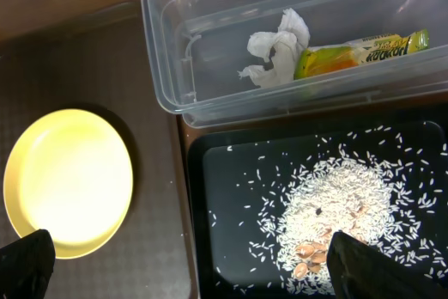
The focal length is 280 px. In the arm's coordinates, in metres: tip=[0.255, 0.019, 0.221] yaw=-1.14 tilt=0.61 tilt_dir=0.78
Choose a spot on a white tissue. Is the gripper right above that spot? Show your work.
White tissue: pixel (287, 41)
Going straight down, the gripper lands at: (234, 212)
Gap right in the picture ≈ 0.060 m
Gap up in the picture ≈ 0.174 m
Picture right, in the arm's axes = (cos(yaw), sin(yaw)) = (cos(-1.14), sin(-1.14)) = (0.418, -0.909)
Picture up, in the arm's axes = (-sin(yaw), cos(yaw)) = (0.909, 0.418)
Move = gap right × picture right + gap up × picture up = 0.060 × (0.418, -0.909) + 0.174 × (0.909, 0.418) = (0.183, 0.018) m
Target = tip + move = (0.255, 0.019) + (0.183, 0.018) = (0.438, 0.037) m
Length of the move = √(0.183² + 0.018²) = 0.184 m
Lined up (within 0.02 m)? 0.184 ≥ 0.02, so no
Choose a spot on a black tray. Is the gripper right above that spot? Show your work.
Black tray: pixel (428, 125)
Going straight down, the gripper lands at: (234, 212)
Gap right in the picture ≈ 0.196 m
Gap up in the picture ≈ 0.088 m
Picture right, in the arm's axes = (cos(yaw), sin(yaw)) = (cos(-1.14), sin(-1.14)) = (0.418, -0.909)
Picture up, in the arm's axes = (-sin(yaw), cos(yaw)) = (0.909, 0.418)
Move = gap right × picture right + gap up × picture up = 0.196 × (0.418, -0.909) + 0.088 × (0.909, 0.418) = (0.162, -0.141) m
Target = tip + move = (0.255, 0.019) + (0.162, -0.141) = (0.417, -0.122) m
Length of the move = √(0.162² + (-0.141)²) = 0.215 m
Lined up (within 0.02 m)? 0.215 ≥ 0.02, so no
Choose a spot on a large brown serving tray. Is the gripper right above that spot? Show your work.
Large brown serving tray: pixel (74, 65)
Going straight down, the gripper lands at: (234, 212)
Gap right in the picture ≈ -0.218 m
Gap up in the picture ≈ 0.196 m
Picture right, in the arm's axes = (cos(yaw), sin(yaw)) = (cos(-1.14), sin(-1.14)) = (0.418, -0.909)
Picture up, in the arm's axes = (-sin(yaw), cos(yaw)) = (0.909, 0.418)
Move = gap right × picture right + gap up × picture up = -0.218 × (0.418, -0.909) + 0.196 × (0.909, 0.418) = (0.087, 0.280) m
Target = tip + move = (0.255, 0.019) + (0.087, 0.280) = (0.342, 0.299) m
Length of the move = √(0.087² + 0.280²) = 0.293 m
Lined up (within 0.02 m)? 0.293 ≥ 0.02, so no
